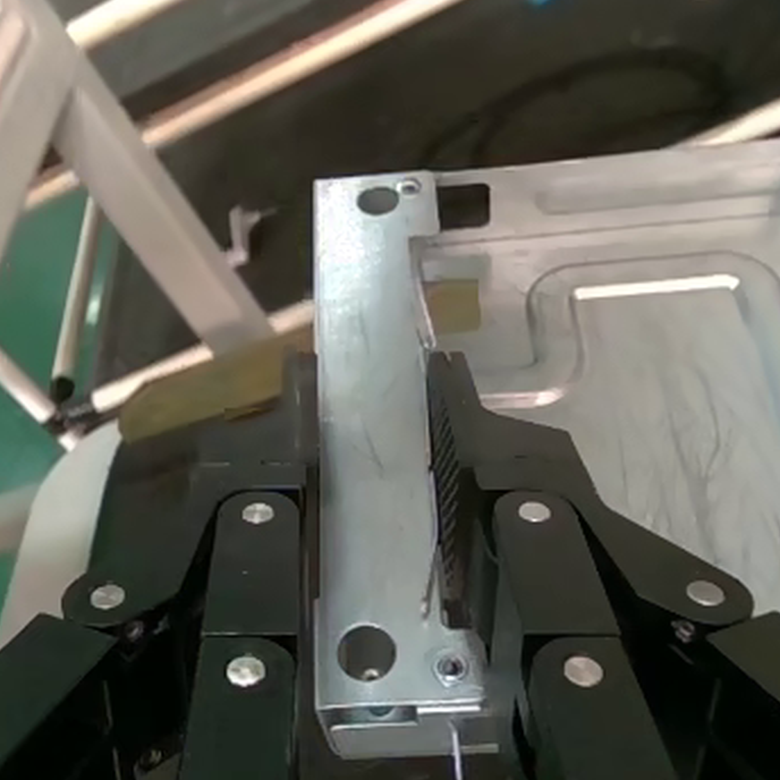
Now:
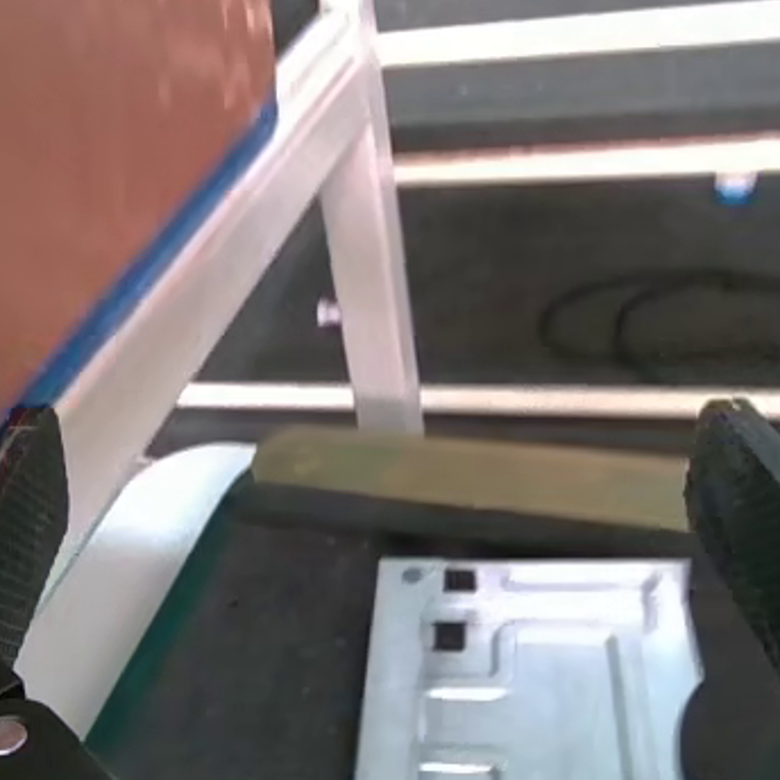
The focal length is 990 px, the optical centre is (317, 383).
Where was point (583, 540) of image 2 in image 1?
hidden
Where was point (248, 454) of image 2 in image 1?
[115, 427]
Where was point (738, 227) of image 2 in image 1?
[556, 23]
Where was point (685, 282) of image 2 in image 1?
[525, 95]
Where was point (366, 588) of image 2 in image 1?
hidden
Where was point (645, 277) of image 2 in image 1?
[487, 107]
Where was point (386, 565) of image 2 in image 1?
hidden
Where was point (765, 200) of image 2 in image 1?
out of view
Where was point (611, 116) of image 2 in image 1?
out of view
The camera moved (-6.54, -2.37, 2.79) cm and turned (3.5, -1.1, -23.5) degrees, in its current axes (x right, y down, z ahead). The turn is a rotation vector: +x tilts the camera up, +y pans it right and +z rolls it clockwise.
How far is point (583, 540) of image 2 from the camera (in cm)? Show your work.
Match in image 1: hidden, so can't triangulate
Depth by eye ≈ 40.8 cm
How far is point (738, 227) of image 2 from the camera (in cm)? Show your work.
Match in image 1: (556, 23)
Lens distortion: small
With the camera's turn undone = (556, 23) rotated by (-3.5, 1.1, 23.5) degrees = (682, 213)
Parallax in x = 682 - 738 = -56 px
Pixels from centre = 682 - 317 = 365 px
Depth = (focal length * move right - pixels from centre * move ahead) / parallax = (990 * (-6.54) - 365 * 2.79) / (-56) = (-6474.6 - 1018.35) / (-56) = -7492.95 / (-56) = 133.8 cm
